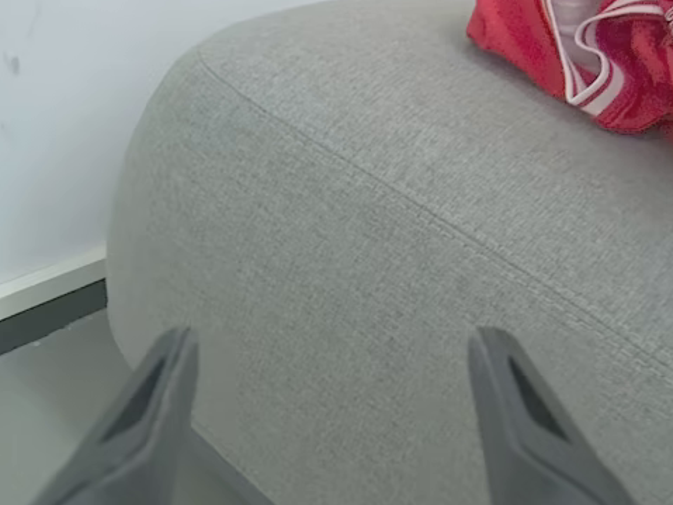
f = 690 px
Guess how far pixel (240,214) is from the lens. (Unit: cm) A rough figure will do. About 37 cm from the camera.
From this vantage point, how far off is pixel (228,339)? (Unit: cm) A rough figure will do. 39 cm.
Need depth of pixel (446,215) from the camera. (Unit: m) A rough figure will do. I'd say 0.32 m.
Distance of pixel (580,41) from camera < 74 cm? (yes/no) Yes
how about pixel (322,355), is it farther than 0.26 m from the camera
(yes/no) Yes
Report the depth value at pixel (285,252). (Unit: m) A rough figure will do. Roughly 0.35 m.
